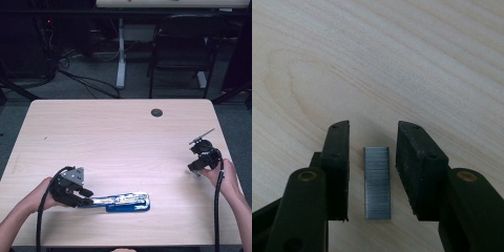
Estimate the real-world distance between the tabletop at x=263, y=67 and pixel x=496, y=158.
Approx. 13.5 centimetres
What's the depth to the tabletop at x=263, y=67?
Approx. 11.9 centimetres
Can you estimate how far pixel x=465, y=127 is from pixel x=503, y=179?
Approx. 3.4 centimetres
Let me check the distance from pixel x=373, y=86 to pixel x=321, y=108.
Approx. 3.0 centimetres
Where along the depth axis is pixel x=503, y=179, counting from the camera?
Approx. 12.8 centimetres
Looking at this photo, what's the depth of pixel x=330, y=11?
Approx. 12.4 centimetres
